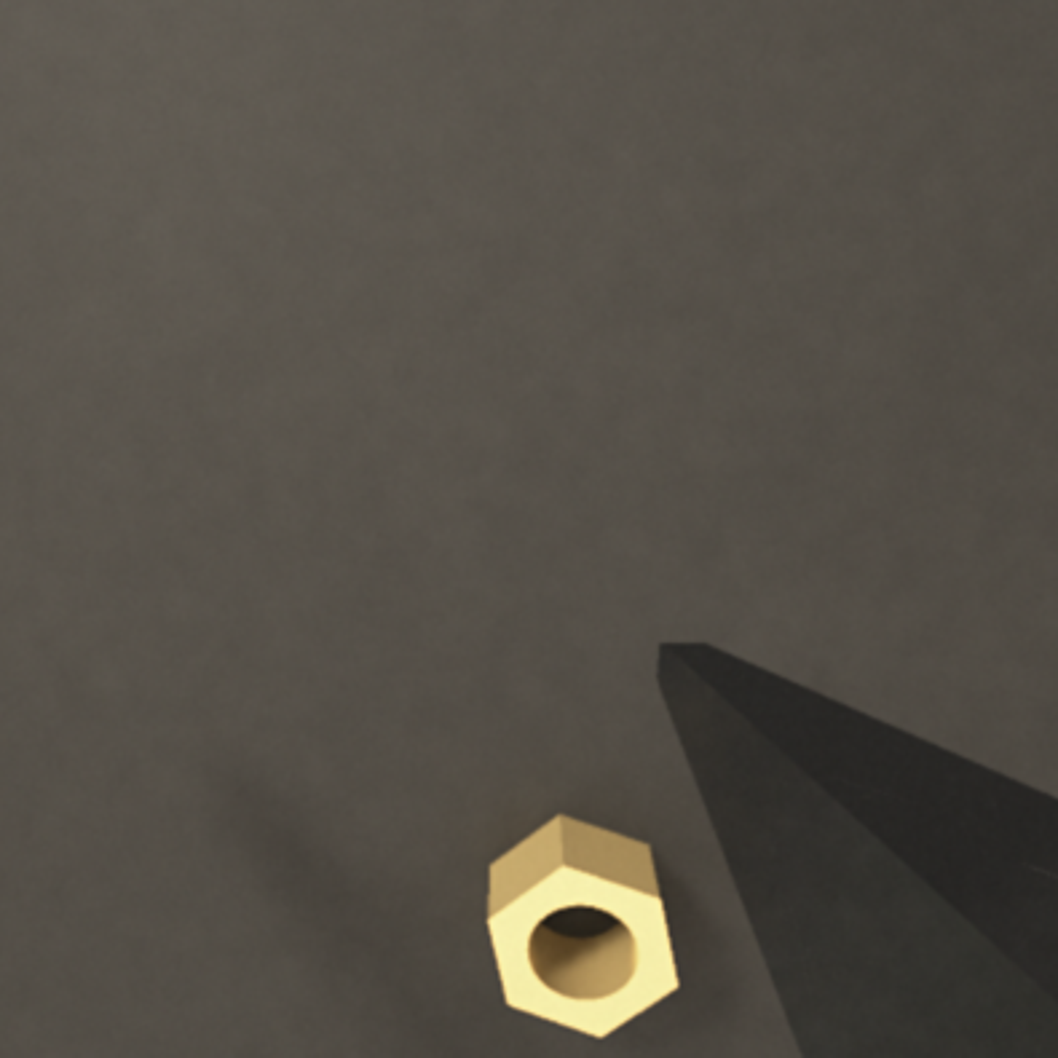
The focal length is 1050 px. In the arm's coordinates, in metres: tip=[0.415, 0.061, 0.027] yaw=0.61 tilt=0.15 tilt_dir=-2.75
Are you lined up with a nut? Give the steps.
Nut: at (579, 965)
Where the gripper would land: (343, 592)
Gap right in the picture: about 0.029 m
Gap up in the picture: about -0.044 m
Picture right, in the arm's axes = (cos(yaw), sin(yaw)) = (cos(0.61), sin(0.61)) = (0.820, 0.573)
Picture up, in the arm's axes = (-sin(yaw), cos(yaw)) = (-0.573, 0.820)
Move = gap right * picture right + gap up * picture up = 0.029 * (0.820, 0.573) + (-0.044) * (-0.573, 0.820) = (0.049, -0.019) m
Target = tip + move = (0.415, 0.061) + (0.049, -0.019) = (0.464, 0.042) m
Length of the move = sqrt(0.049^2 + (-0.019)^2) = 0.053 m
Lined up (within 0.02 m)? 0.053 >= 0.02, so no
